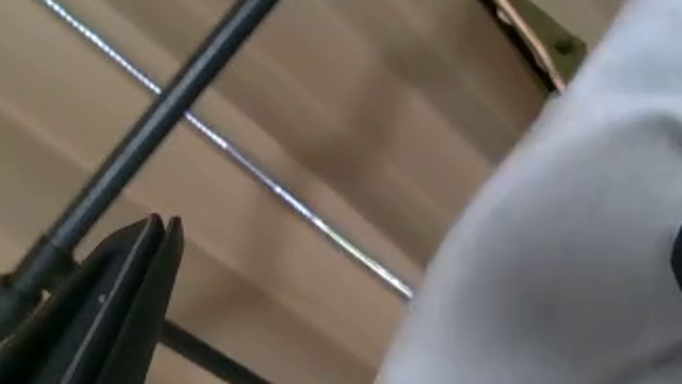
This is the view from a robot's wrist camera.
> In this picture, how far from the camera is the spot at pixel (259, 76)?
0.784 metres.
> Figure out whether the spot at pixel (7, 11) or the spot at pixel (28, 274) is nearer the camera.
The spot at pixel (28, 274).
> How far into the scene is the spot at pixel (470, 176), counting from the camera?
0.930 metres.
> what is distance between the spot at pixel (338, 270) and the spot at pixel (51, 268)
0.455 metres.
